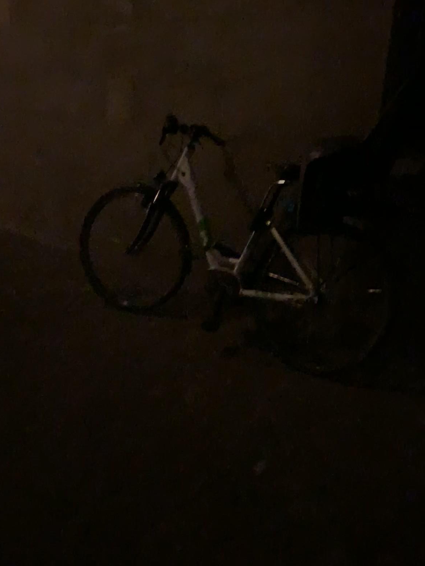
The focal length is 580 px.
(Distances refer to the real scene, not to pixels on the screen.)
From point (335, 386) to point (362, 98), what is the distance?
4.41 feet

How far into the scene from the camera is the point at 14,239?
14.7ft

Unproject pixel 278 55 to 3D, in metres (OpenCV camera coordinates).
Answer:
(0.33, -1.15, 2.92)

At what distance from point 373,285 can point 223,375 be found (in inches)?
31.2

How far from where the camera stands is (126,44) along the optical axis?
3.53m

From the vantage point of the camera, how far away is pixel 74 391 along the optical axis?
2.50 metres

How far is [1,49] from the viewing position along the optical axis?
4.30m

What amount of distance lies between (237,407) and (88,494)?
73 cm

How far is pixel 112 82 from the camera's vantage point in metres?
3.67

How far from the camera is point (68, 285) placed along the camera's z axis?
3.59 metres

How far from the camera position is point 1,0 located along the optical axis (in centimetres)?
417

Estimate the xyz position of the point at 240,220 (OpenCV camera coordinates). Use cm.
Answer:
(16, -36, 331)

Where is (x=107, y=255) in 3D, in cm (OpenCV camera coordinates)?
(-72, -18, 396)

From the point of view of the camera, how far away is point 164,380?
2594 millimetres

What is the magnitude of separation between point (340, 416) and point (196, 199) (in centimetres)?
158

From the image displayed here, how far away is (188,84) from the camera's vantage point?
3.30 metres

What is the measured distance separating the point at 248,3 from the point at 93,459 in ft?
7.62

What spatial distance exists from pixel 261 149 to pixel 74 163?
158cm
